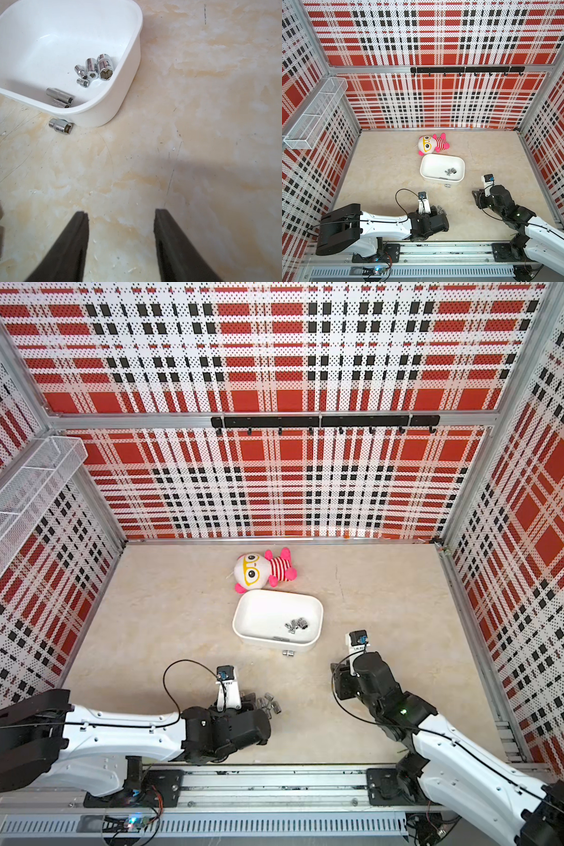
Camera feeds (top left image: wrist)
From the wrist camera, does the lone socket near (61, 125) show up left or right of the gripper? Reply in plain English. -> Relative to the gripper, the lone socket near (61, 125) is on the left.
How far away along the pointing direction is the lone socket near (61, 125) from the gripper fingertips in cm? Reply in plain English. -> The remaining forward travel before the fingers are even with the lone socket near (61, 125) is 14.3 centimeters.
